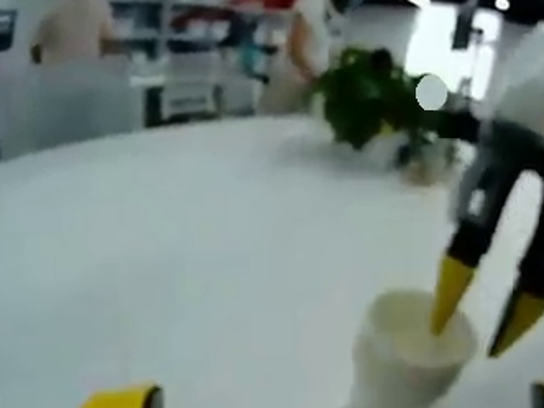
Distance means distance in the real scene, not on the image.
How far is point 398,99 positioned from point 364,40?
5568mm

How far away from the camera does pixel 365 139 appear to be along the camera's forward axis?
0.82m

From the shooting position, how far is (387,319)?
0.690ft

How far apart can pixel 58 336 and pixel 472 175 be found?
0.39 metres

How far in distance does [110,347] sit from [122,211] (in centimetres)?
30.7

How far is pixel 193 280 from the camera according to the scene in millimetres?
406

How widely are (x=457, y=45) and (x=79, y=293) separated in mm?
2416

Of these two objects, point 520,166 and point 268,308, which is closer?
point 520,166

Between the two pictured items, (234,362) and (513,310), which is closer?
(513,310)

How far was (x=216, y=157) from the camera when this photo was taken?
0.86 m

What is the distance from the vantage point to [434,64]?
15.315 ft

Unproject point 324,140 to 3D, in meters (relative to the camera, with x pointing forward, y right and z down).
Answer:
(1.120, 0.167, -0.207)

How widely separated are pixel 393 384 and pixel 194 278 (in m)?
0.29

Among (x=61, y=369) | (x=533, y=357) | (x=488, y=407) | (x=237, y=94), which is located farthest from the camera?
(x=237, y=94)

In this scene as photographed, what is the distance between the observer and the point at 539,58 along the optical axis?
0.12 metres

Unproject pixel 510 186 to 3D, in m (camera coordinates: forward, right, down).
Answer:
(0.160, 0.129, -0.013)

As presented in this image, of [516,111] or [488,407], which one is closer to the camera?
[516,111]

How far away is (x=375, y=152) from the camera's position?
0.85m

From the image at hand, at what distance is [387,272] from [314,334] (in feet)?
0.54

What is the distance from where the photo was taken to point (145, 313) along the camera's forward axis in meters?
0.35

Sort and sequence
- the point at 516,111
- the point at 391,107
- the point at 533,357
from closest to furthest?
1. the point at 516,111
2. the point at 533,357
3. the point at 391,107

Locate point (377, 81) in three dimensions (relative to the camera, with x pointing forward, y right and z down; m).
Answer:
(0.752, 0.232, -0.289)

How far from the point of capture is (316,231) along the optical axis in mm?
540
